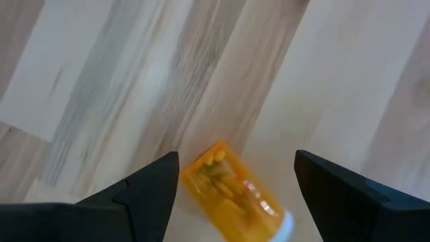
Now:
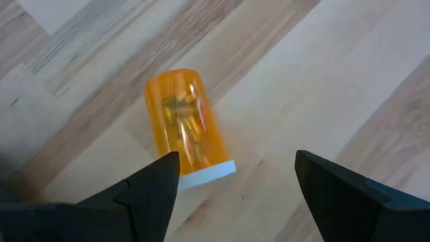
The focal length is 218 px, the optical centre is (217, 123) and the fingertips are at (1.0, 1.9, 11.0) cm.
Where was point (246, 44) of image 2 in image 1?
[250, 80]
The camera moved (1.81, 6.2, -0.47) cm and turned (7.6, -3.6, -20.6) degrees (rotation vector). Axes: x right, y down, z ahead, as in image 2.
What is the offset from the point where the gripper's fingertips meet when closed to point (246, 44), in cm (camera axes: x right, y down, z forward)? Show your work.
In image 1: (250, 80)
Lens distortion: small
Without the rotation = (250, 80) rotated by (-7.6, 3.6, 20.6) degrees = (271, 125)
Shift in y = 125 − 44 = 81 px
Pixels from centre = 125 − 123 = 2 px
Depth = (focal length × move down − pixels from centre × move ahead) / shift = (218 × 6.2 − 2 × (-0.47)) / 81 = (1351.6 − (-0.94)) / 81 = 1352.54 / 81 = 16.7 cm
Right of the camera = (x − centre x) × depth / focal length = (246 − 217) × 16.7 / 218 = 2.2 cm
Down from the camera = (y − centre y) × depth / focal length = (44 − 123) × 16.7 / 218 = -6.1 cm
From the fingertips = (right, down, depth) − fingertips = (2.2, -6.1, 16.7) − (1.0, 1.9, 11.0) = (1.2, -8.0, 5.7) cm
Would closing now pinch that exact spot? no
